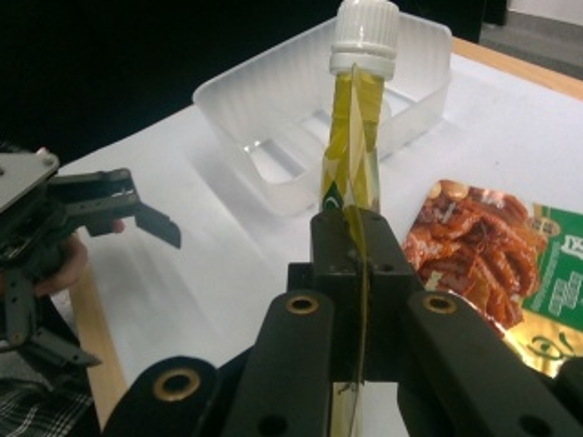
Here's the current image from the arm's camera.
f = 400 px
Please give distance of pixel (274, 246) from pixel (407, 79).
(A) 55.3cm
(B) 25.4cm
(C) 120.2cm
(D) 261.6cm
(B) 25.4cm
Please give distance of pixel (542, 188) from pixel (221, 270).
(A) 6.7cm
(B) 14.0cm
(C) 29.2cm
(C) 29.2cm
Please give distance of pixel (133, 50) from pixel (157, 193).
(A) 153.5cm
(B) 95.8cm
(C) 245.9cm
(B) 95.8cm
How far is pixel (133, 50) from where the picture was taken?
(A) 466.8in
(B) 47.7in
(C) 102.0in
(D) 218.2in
(B) 47.7in
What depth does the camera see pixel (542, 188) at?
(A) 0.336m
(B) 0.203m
(A) 0.336m
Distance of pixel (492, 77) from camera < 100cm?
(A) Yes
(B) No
(A) Yes
